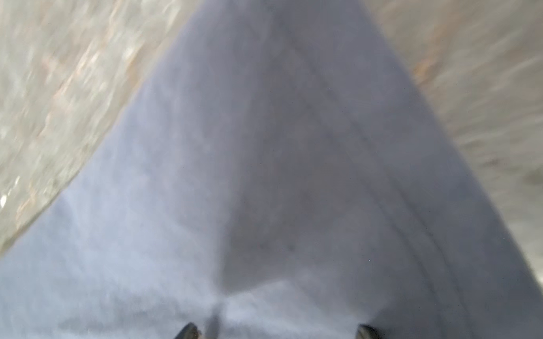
Q1. What's the camera depth reading for the spot at (x=275, y=178)?
A1. roughly 9.6 cm

Q2. What's the camera depth reading for the spot at (x=202, y=291)?
A2. roughly 11.6 cm

Q3. What's the camera depth reading for the spot at (x=7, y=195)?
A3. roughly 17.5 cm

Q4. What's the camera depth reading for the spot at (x=103, y=165)?
A4. roughly 13.2 cm

Q5. What's the camera depth reading for the spot at (x=224, y=302)?
A5. roughly 11.2 cm

Q6. What's the camera depth reading for the spot at (x=505, y=54)?
A6. roughly 6.5 cm

